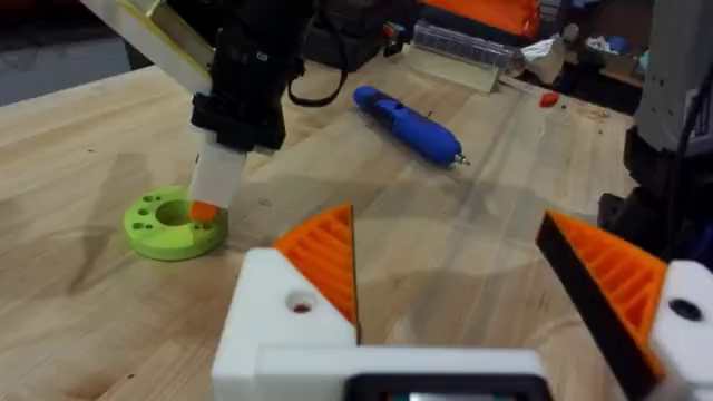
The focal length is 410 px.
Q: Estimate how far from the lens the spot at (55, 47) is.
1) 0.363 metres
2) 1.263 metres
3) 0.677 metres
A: 2
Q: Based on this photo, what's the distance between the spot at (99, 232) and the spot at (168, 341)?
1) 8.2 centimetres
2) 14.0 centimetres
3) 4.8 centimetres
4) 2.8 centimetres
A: 2
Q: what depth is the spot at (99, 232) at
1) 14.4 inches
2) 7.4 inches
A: 1
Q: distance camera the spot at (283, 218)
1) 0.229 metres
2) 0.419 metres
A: 2
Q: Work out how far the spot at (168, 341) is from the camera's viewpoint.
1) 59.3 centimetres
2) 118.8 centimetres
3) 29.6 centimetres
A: 3
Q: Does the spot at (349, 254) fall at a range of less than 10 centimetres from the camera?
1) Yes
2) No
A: 2
